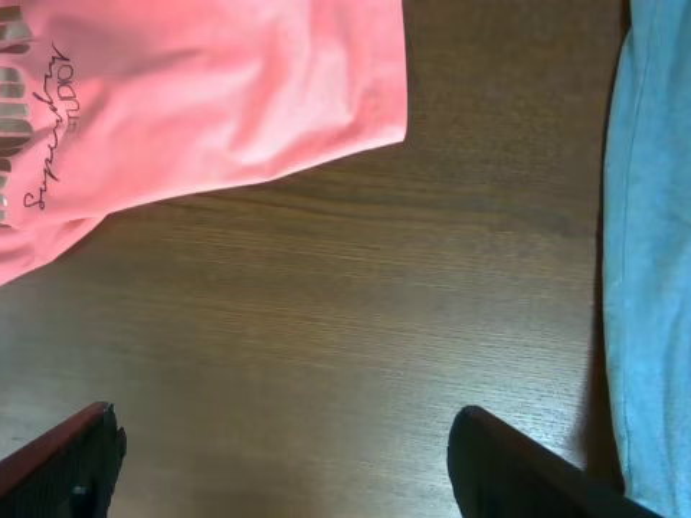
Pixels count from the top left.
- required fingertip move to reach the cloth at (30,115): left by 177 mm, up by 27 mm, forward by 259 mm
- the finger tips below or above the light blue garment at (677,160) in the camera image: below
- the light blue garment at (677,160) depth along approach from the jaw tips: 194 mm
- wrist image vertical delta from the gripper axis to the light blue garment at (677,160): up by 12 mm
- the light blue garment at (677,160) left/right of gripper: right
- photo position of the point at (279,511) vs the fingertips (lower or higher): lower
